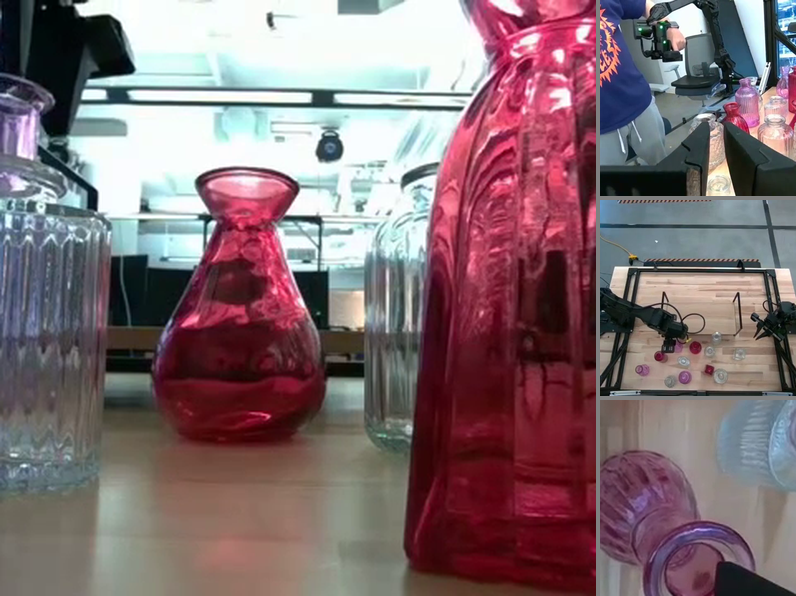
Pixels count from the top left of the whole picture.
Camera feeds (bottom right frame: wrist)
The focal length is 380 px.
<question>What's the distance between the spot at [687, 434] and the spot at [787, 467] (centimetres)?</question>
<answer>About 7.8 centimetres.</answer>
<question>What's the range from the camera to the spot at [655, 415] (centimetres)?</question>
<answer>I'd estimate 24.6 centimetres.</answer>
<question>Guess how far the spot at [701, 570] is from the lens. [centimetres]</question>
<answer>That's 13.4 centimetres.</answer>
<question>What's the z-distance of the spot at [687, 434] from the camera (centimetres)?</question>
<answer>25.5 centimetres, roughly.</answer>
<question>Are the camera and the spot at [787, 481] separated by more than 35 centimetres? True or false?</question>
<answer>false</answer>
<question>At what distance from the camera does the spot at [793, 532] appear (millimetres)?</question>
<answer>Maybe 290 millimetres.</answer>
